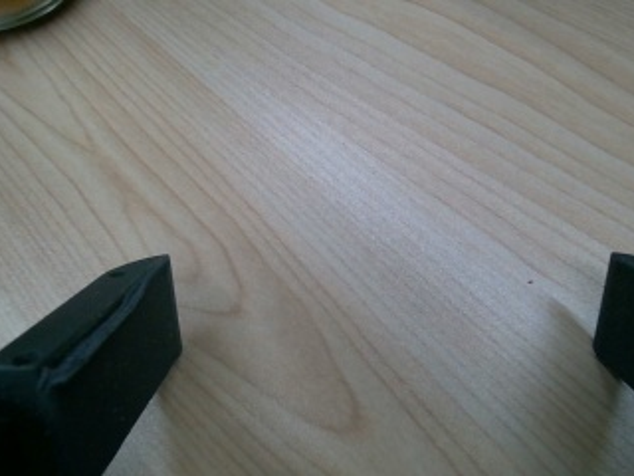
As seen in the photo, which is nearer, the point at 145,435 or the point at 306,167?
the point at 145,435

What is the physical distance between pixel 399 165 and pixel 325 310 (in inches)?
1.85

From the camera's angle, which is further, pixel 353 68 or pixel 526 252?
pixel 353 68

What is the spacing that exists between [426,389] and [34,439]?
71 mm

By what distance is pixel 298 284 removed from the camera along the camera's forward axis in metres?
0.106

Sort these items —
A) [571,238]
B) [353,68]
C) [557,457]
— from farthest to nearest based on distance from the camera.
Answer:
1. [353,68]
2. [571,238]
3. [557,457]

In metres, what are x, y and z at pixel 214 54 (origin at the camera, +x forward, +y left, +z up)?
(0.145, 0.034, 0.061)

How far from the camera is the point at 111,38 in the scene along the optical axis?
0.150 m

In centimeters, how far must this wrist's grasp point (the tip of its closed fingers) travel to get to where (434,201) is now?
2.3

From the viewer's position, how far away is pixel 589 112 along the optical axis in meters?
0.127

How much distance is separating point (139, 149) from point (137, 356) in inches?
2.99

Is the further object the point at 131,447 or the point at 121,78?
the point at 121,78

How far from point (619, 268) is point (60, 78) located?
0.535 feet

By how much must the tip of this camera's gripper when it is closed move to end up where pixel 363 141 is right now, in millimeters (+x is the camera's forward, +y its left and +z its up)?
(14, 2, 35)

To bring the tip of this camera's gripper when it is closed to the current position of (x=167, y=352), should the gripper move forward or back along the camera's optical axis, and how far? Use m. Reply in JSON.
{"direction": "back", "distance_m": 0.030}

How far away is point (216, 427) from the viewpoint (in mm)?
93

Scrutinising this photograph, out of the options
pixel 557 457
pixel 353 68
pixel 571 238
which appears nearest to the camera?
pixel 557 457

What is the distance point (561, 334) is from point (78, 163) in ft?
0.446

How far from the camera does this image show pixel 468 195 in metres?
0.116

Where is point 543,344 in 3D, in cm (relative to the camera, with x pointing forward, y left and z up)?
(9.7, -5.3, -2.5)

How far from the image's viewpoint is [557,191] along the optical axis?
4.53 inches

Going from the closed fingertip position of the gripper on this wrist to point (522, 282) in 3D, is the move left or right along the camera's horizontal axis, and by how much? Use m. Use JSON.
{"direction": "right", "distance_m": 0.035}

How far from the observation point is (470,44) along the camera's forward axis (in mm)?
143

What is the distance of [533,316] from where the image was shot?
100 mm

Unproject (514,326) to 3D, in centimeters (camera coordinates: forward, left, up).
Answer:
(9.9, -4.7, -2.1)

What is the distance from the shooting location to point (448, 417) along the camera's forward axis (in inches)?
3.58

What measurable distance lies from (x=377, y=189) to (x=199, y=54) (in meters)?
0.078
